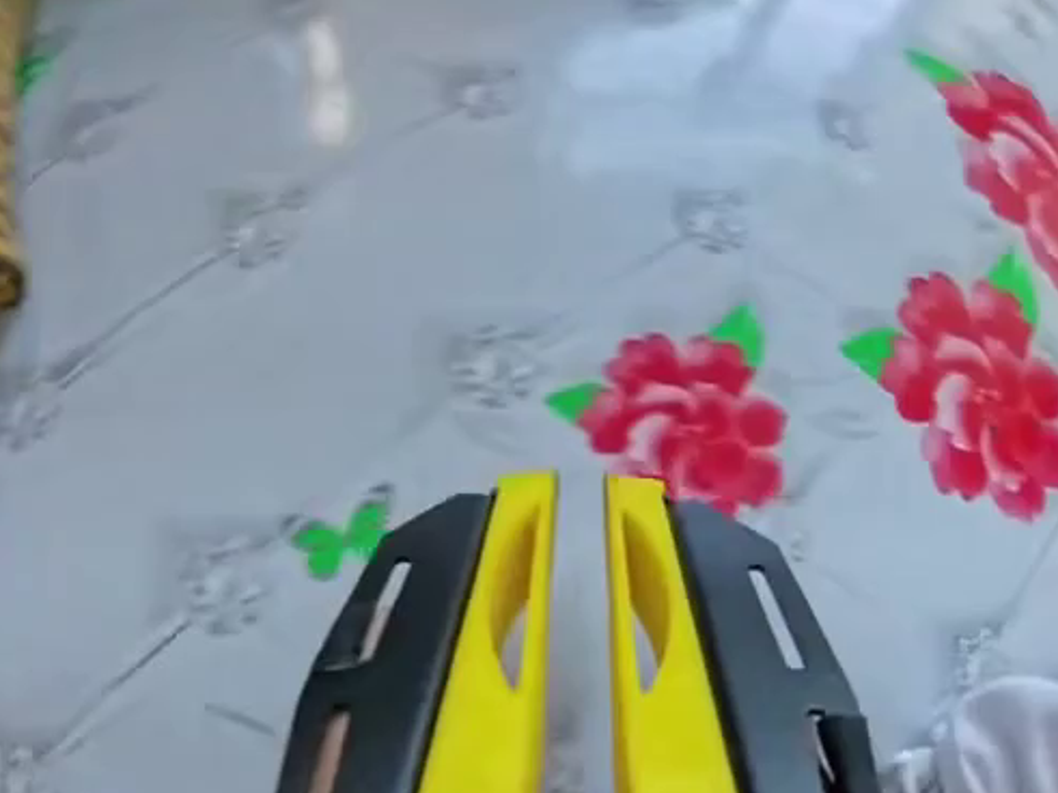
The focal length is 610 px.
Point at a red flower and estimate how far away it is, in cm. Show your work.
Location: (686, 419)
Opposite edges: (605, 380), (780, 445)
Span in the image = √((780 - 605)² + (445 - 380)²) = 187 px
Physical span ≈ 8.8 cm
Depth = focal length · physical span / span in the image = 610 · 8.8 / 187 = 28.7 cm
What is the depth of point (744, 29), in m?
0.340
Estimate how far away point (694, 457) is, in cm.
26.8
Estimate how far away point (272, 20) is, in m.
0.276
